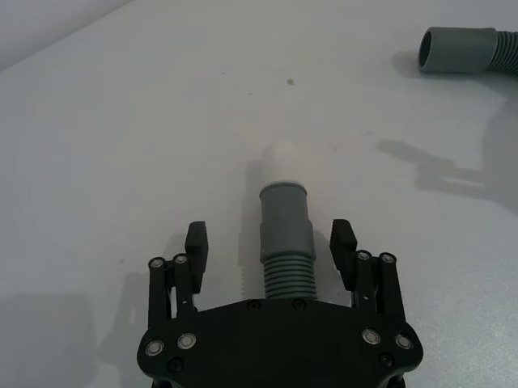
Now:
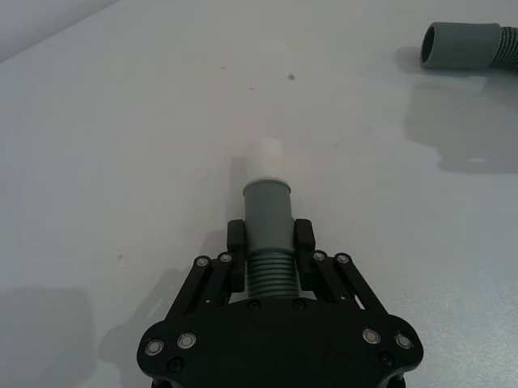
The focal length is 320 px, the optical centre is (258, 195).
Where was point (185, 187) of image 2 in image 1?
[186, 190]
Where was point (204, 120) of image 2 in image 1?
[204, 124]
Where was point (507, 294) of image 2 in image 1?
[506, 296]
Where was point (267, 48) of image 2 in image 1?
[267, 52]
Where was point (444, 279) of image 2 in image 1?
[443, 281]
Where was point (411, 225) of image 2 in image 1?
[410, 228]
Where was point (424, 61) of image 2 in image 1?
[422, 65]
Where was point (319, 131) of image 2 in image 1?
[318, 134]
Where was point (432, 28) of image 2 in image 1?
[429, 33]
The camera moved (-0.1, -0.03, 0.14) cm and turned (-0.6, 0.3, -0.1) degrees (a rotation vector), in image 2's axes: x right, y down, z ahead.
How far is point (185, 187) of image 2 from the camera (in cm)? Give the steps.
Match in image 1: (186, 190)
Lens distortion: small
With the camera's turn undone = (186, 190) rotated by (0.6, -0.3, 0.1) degrees = (184, 187)
Disparity in x = 184 − 185 = -1 px, too small to triangulate
Estimated depth ≈ 18.4 cm
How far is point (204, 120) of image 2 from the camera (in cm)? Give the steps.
Match in image 1: (204, 124)
Lens distortion: small
With the camera's turn undone = (204, 124) rotated by (0.6, -0.3, 0.1) degrees = (202, 120)
Disparity in x = 202 − 204 = -2 px, too small to triangulate
Estimated depth ≈ 20.6 cm
